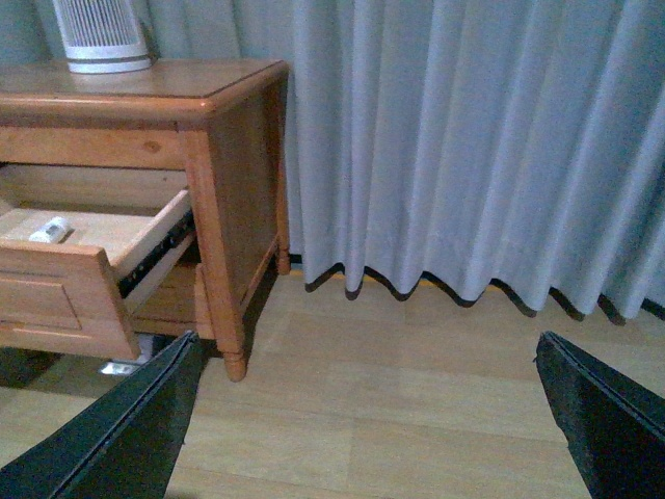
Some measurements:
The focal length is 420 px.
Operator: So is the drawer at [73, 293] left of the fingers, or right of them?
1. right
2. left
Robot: 2
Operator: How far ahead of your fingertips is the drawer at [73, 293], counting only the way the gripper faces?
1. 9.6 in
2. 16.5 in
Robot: 1
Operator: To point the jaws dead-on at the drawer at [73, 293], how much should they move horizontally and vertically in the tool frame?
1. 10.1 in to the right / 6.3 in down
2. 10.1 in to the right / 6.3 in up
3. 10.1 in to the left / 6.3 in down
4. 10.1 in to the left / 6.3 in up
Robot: 3
